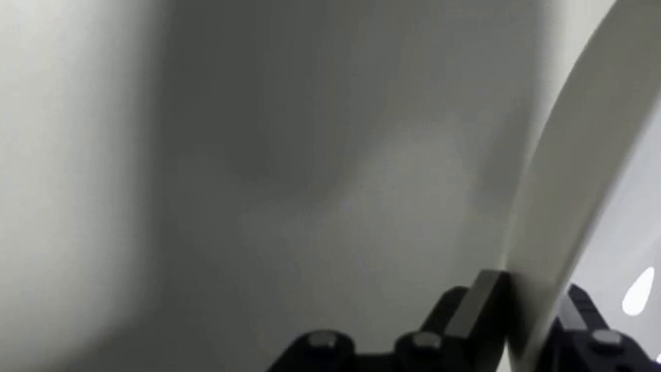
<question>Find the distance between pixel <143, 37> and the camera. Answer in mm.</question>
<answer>Its depth is about 119 millimetres.</answer>
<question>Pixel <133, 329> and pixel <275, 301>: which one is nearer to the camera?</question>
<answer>Pixel <133, 329>, by the look of it.</answer>
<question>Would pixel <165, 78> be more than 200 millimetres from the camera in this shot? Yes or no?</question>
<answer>no</answer>
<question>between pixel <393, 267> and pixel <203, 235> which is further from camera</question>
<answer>That's pixel <393, 267>.</answer>
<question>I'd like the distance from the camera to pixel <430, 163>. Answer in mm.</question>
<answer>204 millimetres or so.</answer>
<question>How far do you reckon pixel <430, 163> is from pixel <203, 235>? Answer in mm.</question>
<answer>They're about 87 millimetres apart.</answer>
